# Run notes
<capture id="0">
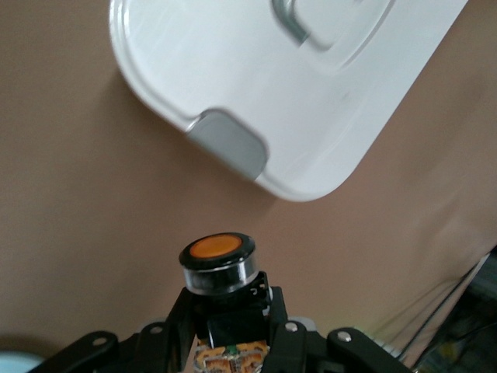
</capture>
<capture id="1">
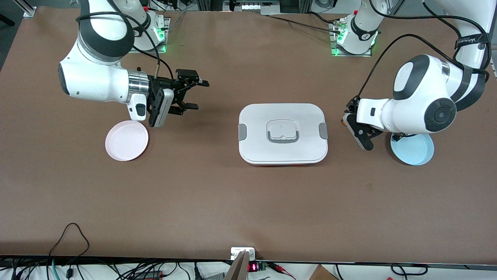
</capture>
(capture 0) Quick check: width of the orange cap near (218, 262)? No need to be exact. 32 mm
